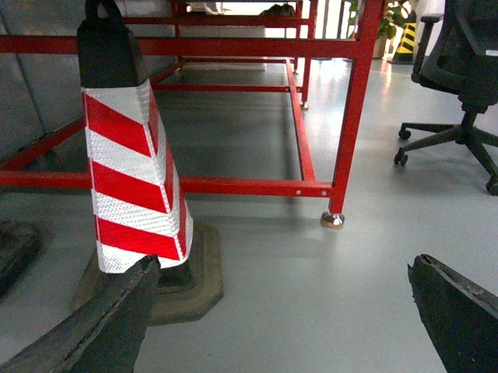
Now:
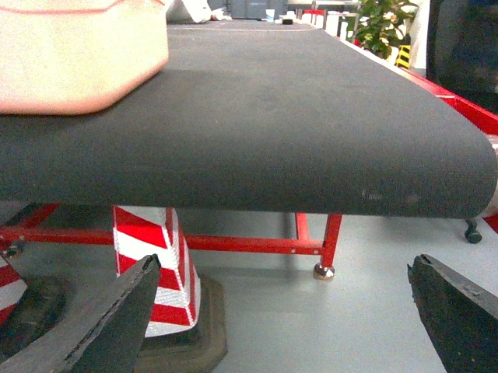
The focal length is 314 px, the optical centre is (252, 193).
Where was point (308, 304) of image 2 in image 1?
[316, 250]
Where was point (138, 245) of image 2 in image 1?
[114, 150]
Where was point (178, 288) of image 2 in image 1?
[164, 211]
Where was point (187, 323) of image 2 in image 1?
[176, 257]
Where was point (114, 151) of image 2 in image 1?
out of view
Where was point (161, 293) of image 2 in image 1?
[144, 215]
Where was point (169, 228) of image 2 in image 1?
[152, 131]
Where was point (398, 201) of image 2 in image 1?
out of view
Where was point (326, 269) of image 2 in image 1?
[335, 216]
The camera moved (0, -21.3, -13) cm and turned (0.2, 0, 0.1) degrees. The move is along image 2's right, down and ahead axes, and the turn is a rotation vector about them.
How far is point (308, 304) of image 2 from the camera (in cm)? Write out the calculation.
In image 1: (316, 250)
Lens distortion: small
With the camera's turn undone = (316, 250) rotated by (-0.2, 0, -0.1) degrees = (316, 251)
Parallax in y = 251 - 304 = -53 px
Pixels from centre = 251 - 193 = 58 px
Depth = (focal length * move down - pixels from centre * move ahead) / parallax = (314 * (-21.3) - 58 * (-13)) / (-53) = (-6688.2 - (-754)) / (-53) = -5934.2 / (-53) = 112.0 cm
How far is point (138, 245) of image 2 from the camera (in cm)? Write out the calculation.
In image 1: (114, 150)
Lens distortion: small
With the camera's turn undone = (114, 150) rotated by (-0.2, 0, -0.1) degrees = (114, 151)
Parallax in y = 151 - 245 = -94 px
Pixels from centre = 151 - 193 = -42 px
Depth = (focal length * move down - pixels from centre * move ahead) / parallax = (314 * (-21.3) - (-42) * (-13)) / (-94) = (-6688.2 - 546) / (-94) = -7234.2 / (-94) = 77.0 cm
